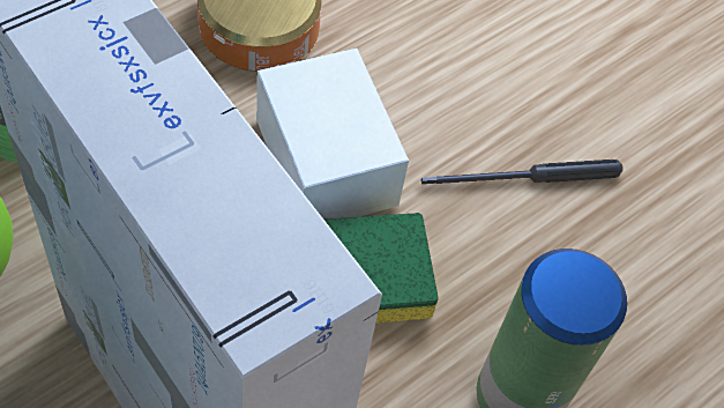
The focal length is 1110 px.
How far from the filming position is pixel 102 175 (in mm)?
367

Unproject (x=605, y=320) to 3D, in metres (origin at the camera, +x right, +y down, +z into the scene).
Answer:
(0.118, 0.056, 0.534)

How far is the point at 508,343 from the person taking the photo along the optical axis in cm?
57.4

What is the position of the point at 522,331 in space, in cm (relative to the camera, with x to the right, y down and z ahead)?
(8.0, 6.3, 55.1)

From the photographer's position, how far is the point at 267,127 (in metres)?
0.714

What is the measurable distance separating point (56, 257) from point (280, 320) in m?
0.254

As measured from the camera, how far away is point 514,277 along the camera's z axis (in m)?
0.697

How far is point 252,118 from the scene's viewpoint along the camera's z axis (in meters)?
0.744

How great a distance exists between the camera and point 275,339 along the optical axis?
1.117 ft

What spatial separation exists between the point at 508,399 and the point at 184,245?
301mm

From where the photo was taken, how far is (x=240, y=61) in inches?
29.65

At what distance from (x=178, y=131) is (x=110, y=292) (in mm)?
118

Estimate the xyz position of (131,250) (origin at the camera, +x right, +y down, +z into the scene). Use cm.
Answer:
(-8.0, 1.6, 38.5)

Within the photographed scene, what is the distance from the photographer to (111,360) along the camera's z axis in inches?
22.42

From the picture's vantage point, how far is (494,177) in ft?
2.383
